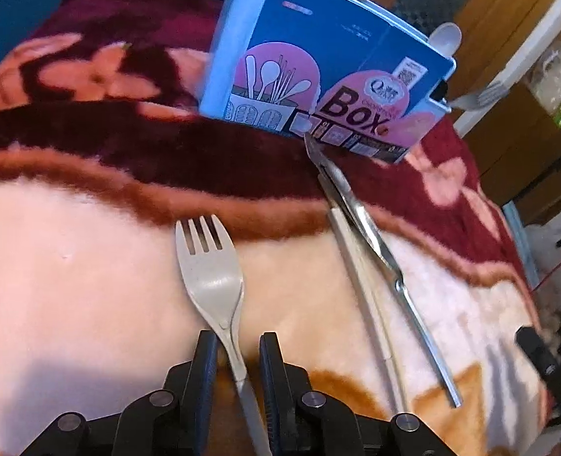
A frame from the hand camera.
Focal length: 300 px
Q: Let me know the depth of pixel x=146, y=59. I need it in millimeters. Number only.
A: 205
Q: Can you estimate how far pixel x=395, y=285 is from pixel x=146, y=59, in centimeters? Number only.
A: 24.8
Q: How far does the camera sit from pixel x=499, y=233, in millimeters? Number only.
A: 297
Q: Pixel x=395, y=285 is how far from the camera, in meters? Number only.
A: 0.172
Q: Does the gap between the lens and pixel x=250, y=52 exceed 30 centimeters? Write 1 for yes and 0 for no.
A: 0
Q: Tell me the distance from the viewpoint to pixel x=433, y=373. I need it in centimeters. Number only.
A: 15.3
